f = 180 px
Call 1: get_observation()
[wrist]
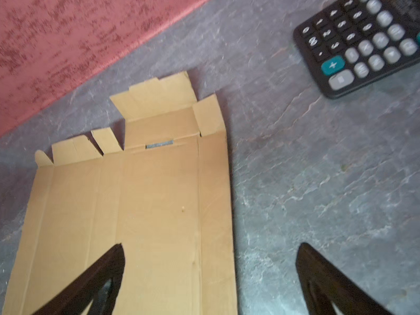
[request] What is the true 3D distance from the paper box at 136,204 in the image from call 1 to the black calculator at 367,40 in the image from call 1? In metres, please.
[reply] Roughly 0.379 metres
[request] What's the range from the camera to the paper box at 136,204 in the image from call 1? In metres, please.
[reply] Roughly 0.296 metres
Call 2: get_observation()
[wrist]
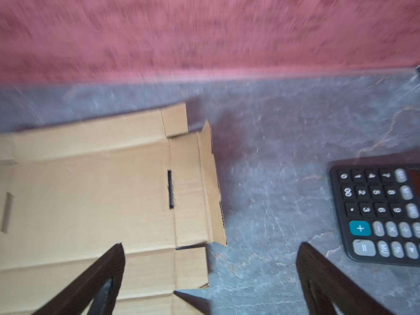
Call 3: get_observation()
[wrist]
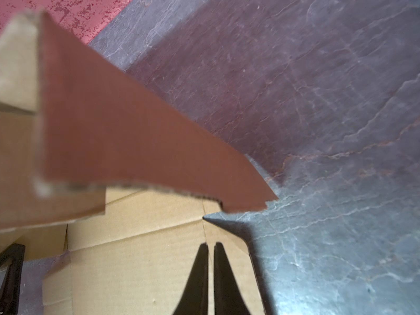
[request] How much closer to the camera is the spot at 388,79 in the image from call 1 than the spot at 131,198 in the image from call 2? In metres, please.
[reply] 0.081 metres
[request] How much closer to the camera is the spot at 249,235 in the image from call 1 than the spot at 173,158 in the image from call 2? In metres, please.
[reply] 0.077 metres
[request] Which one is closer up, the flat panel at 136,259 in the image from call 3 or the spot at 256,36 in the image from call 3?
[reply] The spot at 256,36 in the image from call 3
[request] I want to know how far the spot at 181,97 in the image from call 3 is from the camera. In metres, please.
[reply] Roughly 0.216 metres
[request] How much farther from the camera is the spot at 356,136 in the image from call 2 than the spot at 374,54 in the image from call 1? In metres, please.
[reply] 0.093 metres
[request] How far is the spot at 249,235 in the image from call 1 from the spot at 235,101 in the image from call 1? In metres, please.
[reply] Roughly 0.181 metres
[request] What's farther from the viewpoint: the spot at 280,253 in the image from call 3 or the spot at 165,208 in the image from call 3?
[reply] The spot at 165,208 in the image from call 3
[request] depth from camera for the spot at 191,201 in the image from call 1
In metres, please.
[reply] Roughly 0.262 metres
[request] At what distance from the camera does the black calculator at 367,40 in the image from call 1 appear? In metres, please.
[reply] Roughly 0.204 metres
